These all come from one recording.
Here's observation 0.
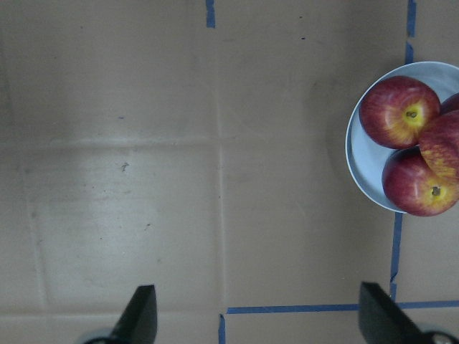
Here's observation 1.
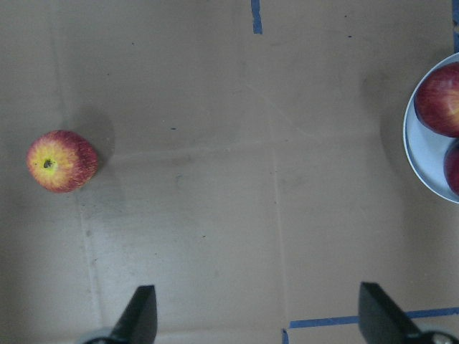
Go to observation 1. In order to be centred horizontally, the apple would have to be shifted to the right.
